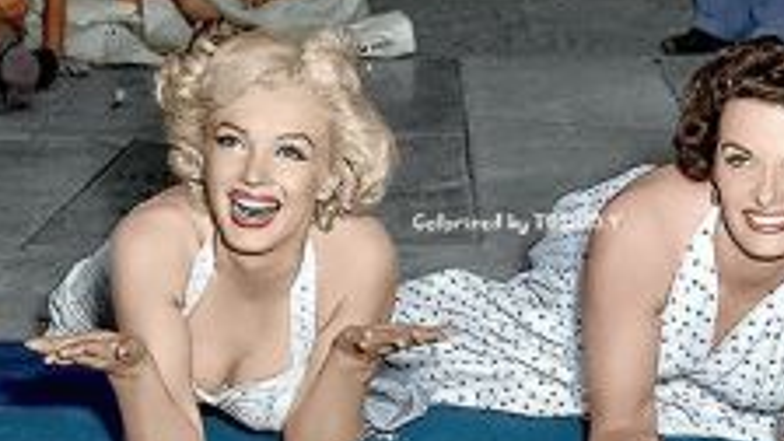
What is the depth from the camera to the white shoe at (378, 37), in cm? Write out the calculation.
Edges: (347, 32), (416, 32)
Real size across the view ≈ 27.4 cm
Size in the image = 416 − 347 = 69 px
Focal length ≈ 2030 px
Distance from the camera = focal length × real size ÷ size in the image = 2030 × 27.4 ÷ 69 = 806.1 cm
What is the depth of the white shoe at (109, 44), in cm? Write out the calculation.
Edges: (66, 53), (163, 54)
Real size across the view ≈ 38.4 cm
Size in the image = √((163 − 66)² + (54 − 53)²) = 97 px
Distance from the camera = focal length × real size ÷ size in the image = 2030 × 38.4 ÷ 97 = 803.6 cm
